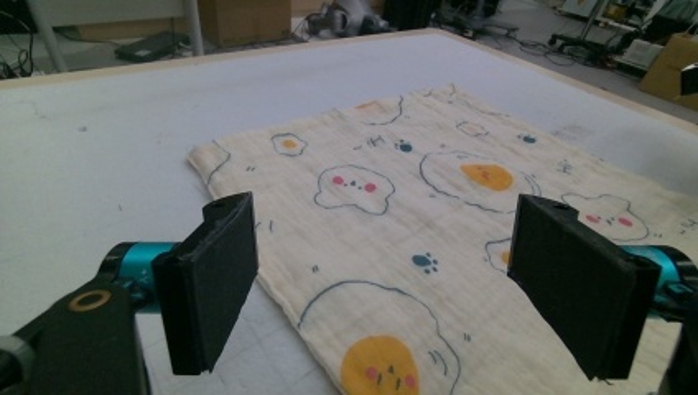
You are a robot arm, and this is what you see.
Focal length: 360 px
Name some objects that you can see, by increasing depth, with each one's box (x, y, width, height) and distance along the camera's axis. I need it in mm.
beige patterned cloth: [189, 86, 509, 309], 218 mm
brown cardboard box: [76, 18, 113, 23], 2119 mm
brown cardboard box: [640, 33, 58, 77], 2445 mm

